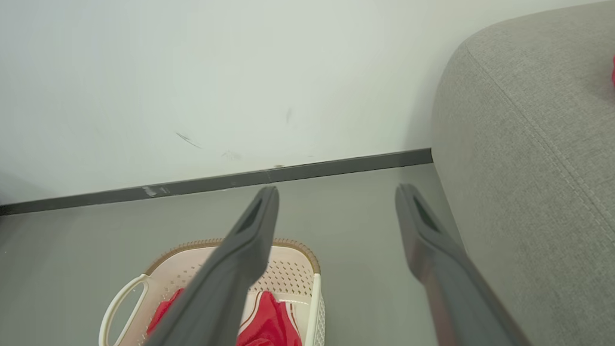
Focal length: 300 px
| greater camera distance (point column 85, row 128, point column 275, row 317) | point column 85, row 128 |
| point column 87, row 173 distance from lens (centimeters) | 80.2 |
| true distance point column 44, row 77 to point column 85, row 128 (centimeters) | 12.5 |
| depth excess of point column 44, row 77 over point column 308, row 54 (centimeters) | 8.2 |
